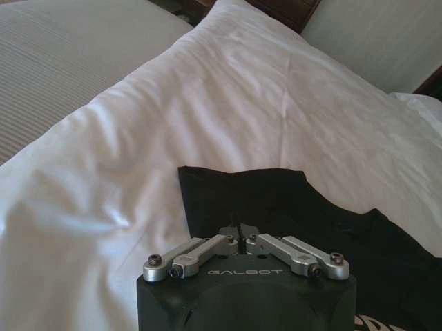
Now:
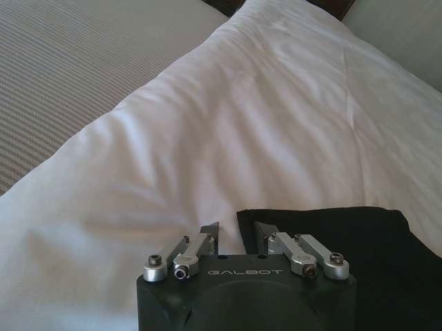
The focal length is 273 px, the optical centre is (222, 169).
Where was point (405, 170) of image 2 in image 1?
[324, 149]
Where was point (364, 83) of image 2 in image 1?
[303, 83]
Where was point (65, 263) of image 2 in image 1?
[60, 189]
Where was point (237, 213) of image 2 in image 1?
[178, 170]
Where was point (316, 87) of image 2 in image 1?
[258, 86]
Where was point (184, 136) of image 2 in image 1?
[142, 120]
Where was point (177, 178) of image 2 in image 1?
[135, 147]
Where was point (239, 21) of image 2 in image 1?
[197, 33]
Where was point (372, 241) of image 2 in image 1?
[279, 191]
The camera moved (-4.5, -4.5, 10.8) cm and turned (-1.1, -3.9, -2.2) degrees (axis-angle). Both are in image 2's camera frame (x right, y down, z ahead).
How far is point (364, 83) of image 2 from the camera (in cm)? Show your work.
Same point in image 1: (303, 83)
Lens distortion: small
Corrected for the turn = (303, 83) rotated by (1.1, 3.9, 2.2) degrees = (328, 79)
Disparity in x = 328 - 364 = -36 px
Pixels from centre = 328 - 222 = 106 px
Depth = (focal length * move right - pixels from centre * move ahead) / disparity = (273 * (-4.5) - 106 * 10.8) / (-36) = (-1228.5 - 1144.8) / (-36) = -2373.3 / (-36) = 65.9 cm
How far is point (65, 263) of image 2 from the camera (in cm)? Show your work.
Same point in image 1: (60, 189)
Lens distortion: small
Corrected for the turn = (60, 189) rotated by (1.1, 3.9, 2.2) degrees = (84, 177)
Disparity in y = 177 - 263 = -86 px
Pixels from centre = 177 - 169 = 8 px
Depth = (focal length * move down - pixels from centre * move ahead) / disparity = (273 * (-4.5) - 8 * 10.8) / (-86) = (-1228.5 - 86.4) / (-86) = -1314.9 / (-86) = 15.3 cm
